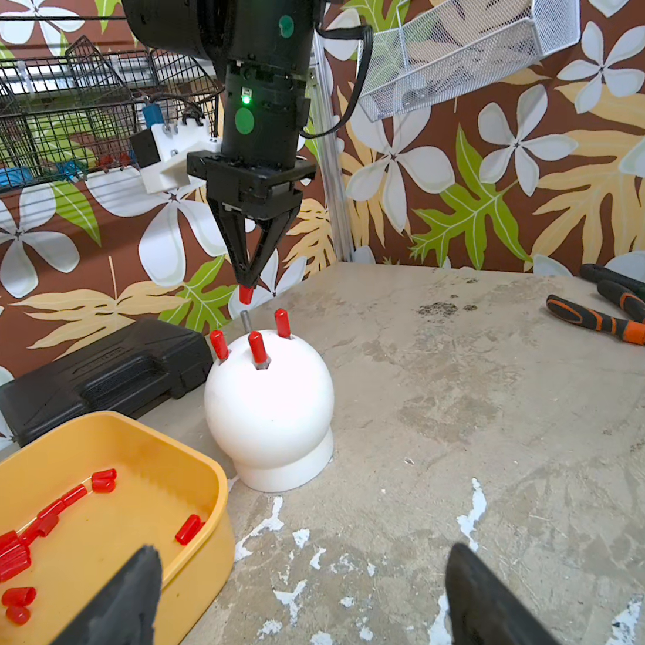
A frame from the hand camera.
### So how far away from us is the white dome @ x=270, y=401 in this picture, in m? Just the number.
0.308

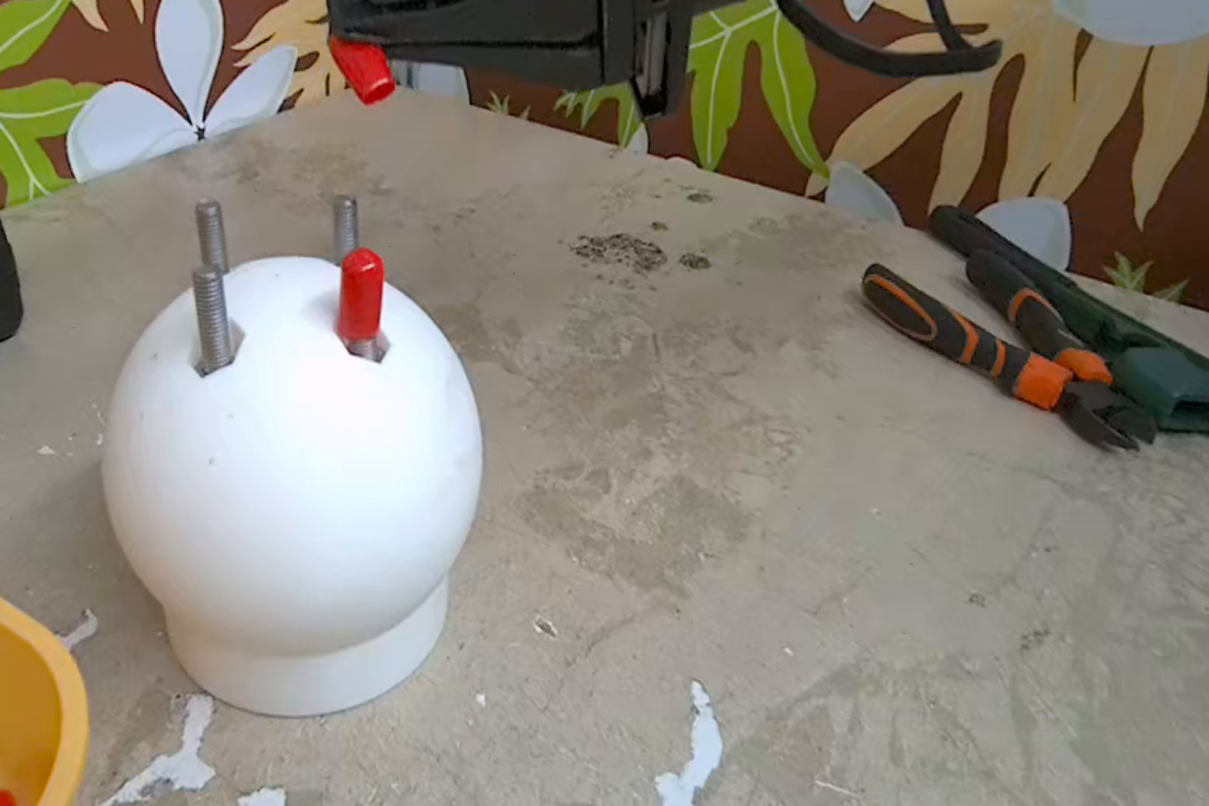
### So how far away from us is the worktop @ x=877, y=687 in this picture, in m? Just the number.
0.317

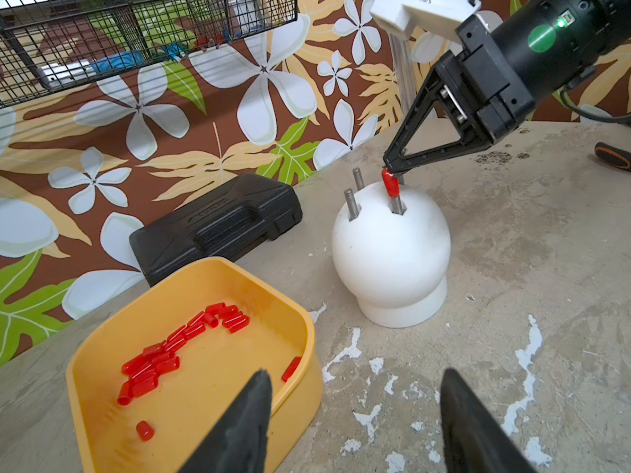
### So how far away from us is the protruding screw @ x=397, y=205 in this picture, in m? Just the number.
0.275

